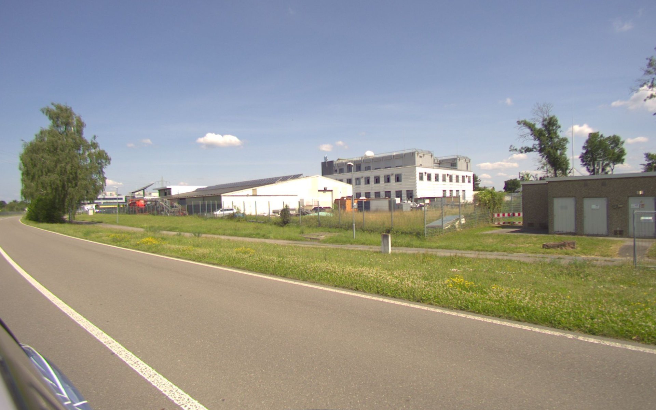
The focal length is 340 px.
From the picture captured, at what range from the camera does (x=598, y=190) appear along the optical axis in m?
18.8

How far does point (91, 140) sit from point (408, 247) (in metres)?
48.6

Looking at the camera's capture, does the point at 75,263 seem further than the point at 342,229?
No

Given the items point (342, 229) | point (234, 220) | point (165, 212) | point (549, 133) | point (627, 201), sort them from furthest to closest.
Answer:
1. point (549, 133)
2. point (165, 212)
3. point (234, 220)
4. point (342, 229)
5. point (627, 201)

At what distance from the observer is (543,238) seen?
18.7 metres

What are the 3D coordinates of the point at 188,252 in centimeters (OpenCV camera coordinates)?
(-463, 162, 1173)

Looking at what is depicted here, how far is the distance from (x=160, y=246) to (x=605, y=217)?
22357mm

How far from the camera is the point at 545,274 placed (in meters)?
8.47

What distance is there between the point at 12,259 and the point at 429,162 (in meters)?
76.1

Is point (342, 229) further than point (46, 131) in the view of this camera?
No

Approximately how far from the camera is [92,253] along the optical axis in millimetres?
12826

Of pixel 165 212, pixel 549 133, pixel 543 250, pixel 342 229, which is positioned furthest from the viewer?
pixel 549 133

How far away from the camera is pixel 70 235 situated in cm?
2278

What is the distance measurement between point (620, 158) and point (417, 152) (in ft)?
114

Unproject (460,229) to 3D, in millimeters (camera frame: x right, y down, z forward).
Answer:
(9788, 1802, 24290)

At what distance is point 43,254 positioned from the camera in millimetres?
12823

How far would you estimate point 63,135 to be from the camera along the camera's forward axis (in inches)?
1806

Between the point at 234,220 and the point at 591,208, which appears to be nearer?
the point at 591,208

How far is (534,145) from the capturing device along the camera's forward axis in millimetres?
63125

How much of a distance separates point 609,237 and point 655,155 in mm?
56153

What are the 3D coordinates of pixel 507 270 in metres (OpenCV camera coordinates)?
(4.68, 1.65, 8.63)

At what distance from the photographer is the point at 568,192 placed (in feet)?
64.9

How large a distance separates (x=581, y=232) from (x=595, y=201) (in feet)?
5.97
